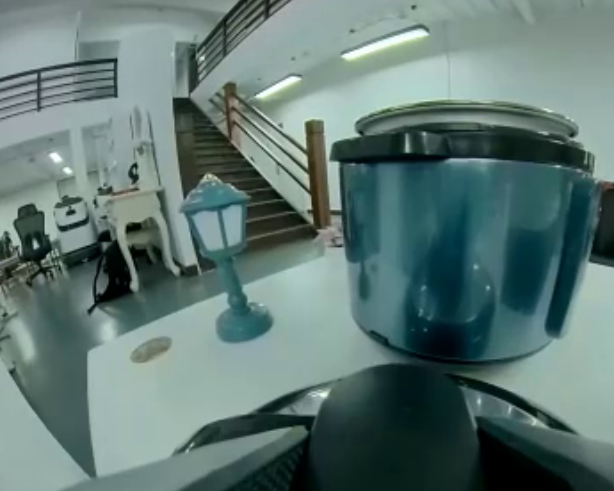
Along the viewing direction, how far away is the spot at (250, 128)?
Answer: 437.1 centimeters
What's the camera depth reading for the blue cooker located at (465, 255)?
Answer: 15.8 centimeters
Estimate how far the blue cooker located at (465, 255) lies from the spot at (250, 128) in the physical scene.
Answer: 472.1 centimeters
Do you think the spot at (593, 203) or the spot at (264, 205) is closer to the camera?
Answer: The spot at (593, 203)
Need to know the nearer one: the spot at (253, 337) or the spot at (497, 342).
Answer: The spot at (497, 342)
